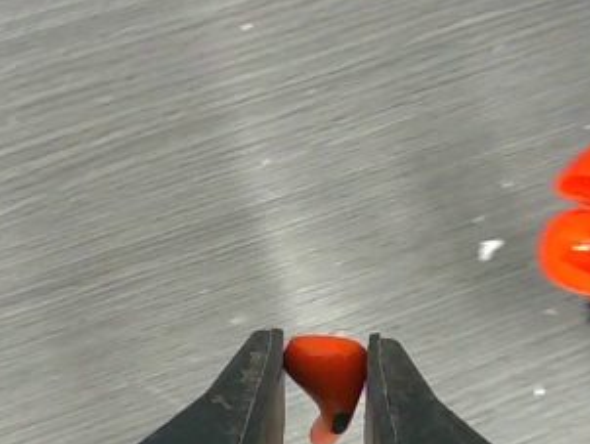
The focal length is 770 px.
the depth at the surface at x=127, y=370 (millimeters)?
293mm
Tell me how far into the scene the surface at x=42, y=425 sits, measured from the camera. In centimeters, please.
28.9cm
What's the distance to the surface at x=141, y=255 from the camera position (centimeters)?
29.6cm
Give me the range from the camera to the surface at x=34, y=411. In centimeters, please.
28.9cm
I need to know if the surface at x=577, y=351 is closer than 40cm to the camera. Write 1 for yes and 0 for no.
1
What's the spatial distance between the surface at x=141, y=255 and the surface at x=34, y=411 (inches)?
2.8in
